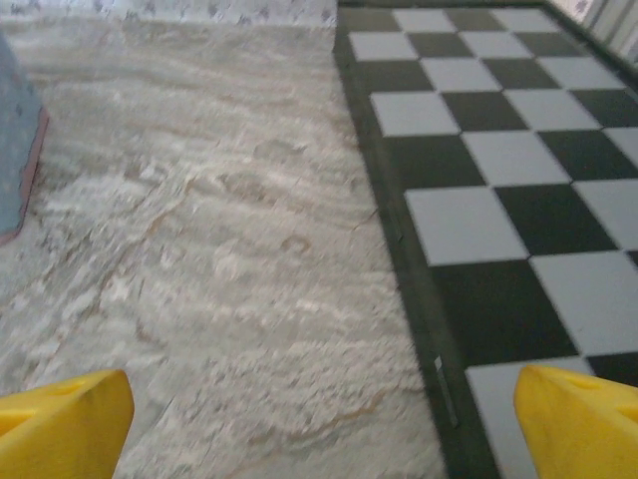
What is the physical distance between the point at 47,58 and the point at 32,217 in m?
0.18

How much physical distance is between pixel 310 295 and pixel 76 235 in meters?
0.13

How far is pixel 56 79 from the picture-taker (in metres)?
0.29

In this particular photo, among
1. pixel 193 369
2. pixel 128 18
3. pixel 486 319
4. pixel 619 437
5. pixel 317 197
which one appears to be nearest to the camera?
pixel 619 437

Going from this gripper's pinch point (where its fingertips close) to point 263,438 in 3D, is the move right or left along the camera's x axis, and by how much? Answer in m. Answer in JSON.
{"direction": "left", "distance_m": 0.022}

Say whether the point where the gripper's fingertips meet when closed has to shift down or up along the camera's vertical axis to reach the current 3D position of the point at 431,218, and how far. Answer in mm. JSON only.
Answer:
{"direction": "up", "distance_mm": 45}

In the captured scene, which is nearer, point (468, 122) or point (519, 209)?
point (519, 209)

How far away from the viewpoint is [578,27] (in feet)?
0.94

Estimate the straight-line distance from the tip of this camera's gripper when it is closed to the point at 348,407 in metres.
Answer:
0.07

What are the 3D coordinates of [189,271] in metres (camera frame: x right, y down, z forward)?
(-0.063, 0.015, 0.188)

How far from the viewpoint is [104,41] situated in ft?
1.10

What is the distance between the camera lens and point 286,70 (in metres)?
0.32

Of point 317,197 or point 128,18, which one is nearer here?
point 317,197

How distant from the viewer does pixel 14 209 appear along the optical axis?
0.649 ft

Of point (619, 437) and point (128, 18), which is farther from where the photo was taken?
point (128, 18)

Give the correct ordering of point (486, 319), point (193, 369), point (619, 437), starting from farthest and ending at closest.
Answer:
point (193, 369) → point (486, 319) → point (619, 437)

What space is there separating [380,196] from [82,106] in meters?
0.22

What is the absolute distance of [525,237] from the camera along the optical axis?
15.7 centimetres

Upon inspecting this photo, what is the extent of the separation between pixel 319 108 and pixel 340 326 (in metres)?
0.17

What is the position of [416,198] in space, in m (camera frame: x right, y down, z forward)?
(0.042, -0.018, 0.169)

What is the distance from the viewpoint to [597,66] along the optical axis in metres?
0.25

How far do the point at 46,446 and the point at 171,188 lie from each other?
175 mm

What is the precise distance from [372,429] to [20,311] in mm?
160

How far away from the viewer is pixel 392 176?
180mm

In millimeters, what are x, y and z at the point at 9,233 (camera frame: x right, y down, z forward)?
(-160, -4, 198)

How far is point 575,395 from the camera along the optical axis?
2.88 inches

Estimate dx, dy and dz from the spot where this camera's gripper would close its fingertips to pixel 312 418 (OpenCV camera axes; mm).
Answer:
(-4, 33, 55)
